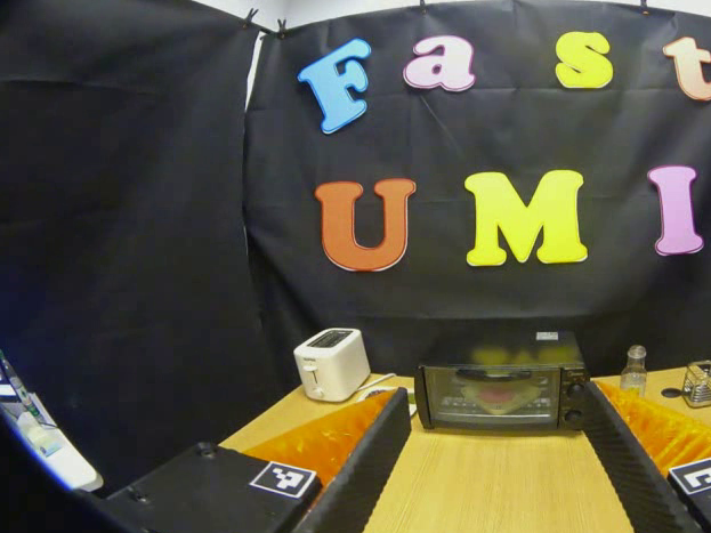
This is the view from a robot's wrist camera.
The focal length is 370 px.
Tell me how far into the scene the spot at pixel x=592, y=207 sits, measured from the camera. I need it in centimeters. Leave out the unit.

81.3

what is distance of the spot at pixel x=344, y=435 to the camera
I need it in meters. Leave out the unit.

0.118

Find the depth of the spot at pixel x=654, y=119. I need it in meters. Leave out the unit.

0.682

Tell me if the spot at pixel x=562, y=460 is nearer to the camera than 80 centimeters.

yes

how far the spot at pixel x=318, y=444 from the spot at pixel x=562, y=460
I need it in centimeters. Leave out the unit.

61.9

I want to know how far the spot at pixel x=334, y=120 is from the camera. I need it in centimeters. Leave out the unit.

106.7

